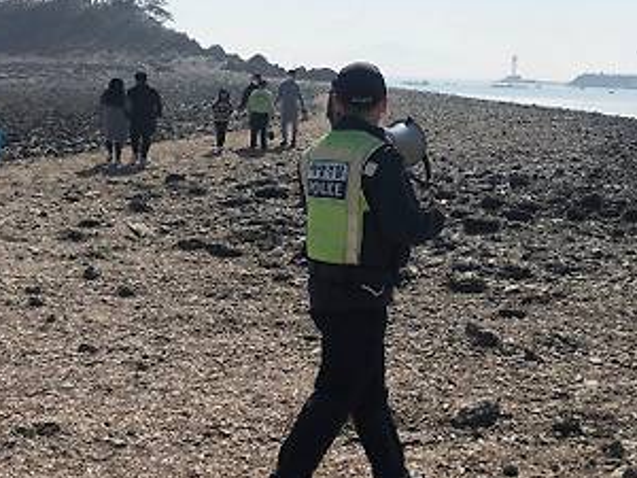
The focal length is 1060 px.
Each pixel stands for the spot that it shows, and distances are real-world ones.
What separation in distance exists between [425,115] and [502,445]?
4464 cm

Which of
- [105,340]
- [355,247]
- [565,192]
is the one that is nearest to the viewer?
[355,247]

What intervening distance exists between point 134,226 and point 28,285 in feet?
13.1

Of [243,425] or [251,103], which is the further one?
[251,103]

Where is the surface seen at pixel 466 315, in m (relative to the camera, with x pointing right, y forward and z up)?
(1.47, 10.53, -0.77)

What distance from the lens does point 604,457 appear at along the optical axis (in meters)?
6.56

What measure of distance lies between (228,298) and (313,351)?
2.40m

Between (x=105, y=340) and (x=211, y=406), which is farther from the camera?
(x=105, y=340)

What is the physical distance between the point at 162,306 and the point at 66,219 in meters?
5.91

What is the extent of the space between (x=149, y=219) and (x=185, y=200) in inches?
88.6

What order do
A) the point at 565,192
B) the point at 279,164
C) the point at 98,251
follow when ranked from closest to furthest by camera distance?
the point at 98,251, the point at 565,192, the point at 279,164

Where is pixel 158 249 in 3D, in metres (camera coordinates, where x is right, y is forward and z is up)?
(-2.04, 14.16, -0.13)

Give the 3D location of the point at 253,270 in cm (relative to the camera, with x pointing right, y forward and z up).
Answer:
(-75, 1285, -37)

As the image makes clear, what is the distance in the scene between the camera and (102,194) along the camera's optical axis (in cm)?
1943

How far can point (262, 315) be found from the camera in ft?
34.7

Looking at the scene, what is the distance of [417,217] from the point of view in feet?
17.0

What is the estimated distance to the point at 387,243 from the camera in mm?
5281

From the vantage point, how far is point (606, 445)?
6.79 metres

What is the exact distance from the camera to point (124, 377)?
27.9 ft

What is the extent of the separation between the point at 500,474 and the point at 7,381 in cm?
397

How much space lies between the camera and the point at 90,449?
6.92m

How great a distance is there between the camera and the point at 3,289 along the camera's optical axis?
454 inches

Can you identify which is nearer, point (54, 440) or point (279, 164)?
point (54, 440)
